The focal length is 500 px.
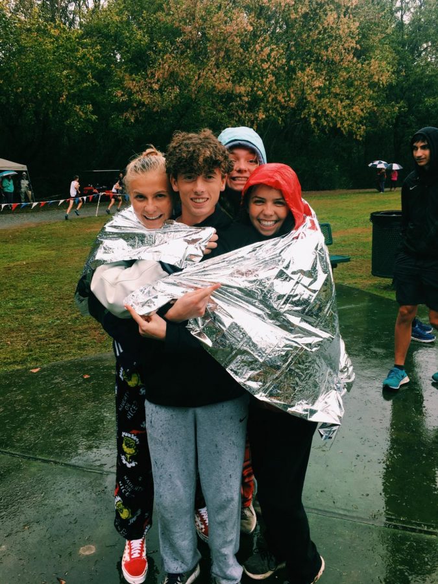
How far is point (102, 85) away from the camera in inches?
1090

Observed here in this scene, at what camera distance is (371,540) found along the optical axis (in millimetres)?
2250

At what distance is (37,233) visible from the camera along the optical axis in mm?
14414

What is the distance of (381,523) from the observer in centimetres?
235

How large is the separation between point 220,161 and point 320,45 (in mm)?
29813

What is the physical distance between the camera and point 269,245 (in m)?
1.78

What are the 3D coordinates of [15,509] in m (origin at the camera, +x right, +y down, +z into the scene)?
(-1.01, 1.08, 2.51)

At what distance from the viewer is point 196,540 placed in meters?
2.01

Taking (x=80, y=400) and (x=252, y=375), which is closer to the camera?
(x=252, y=375)

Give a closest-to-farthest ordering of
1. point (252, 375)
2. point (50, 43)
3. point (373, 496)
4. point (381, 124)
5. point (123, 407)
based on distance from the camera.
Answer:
point (252, 375), point (123, 407), point (373, 496), point (50, 43), point (381, 124)

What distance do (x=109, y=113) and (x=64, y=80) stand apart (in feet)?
12.5

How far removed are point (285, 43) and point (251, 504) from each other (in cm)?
2992

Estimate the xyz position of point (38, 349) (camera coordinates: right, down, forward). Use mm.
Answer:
(-1766, 562, 4938)

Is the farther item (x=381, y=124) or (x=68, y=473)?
(x=381, y=124)

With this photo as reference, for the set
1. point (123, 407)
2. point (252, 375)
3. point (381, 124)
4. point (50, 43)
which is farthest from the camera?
point (381, 124)

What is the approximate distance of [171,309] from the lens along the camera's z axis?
168 centimetres

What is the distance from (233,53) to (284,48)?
365 cm

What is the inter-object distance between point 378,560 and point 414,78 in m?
38.2

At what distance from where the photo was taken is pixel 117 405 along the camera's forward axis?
6.84 ft

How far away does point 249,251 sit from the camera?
69.7 inches

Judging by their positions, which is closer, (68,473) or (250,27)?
(68,473)

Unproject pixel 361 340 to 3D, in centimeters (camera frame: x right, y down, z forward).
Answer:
(132, 45, 470)

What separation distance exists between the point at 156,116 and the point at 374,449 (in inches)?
1077
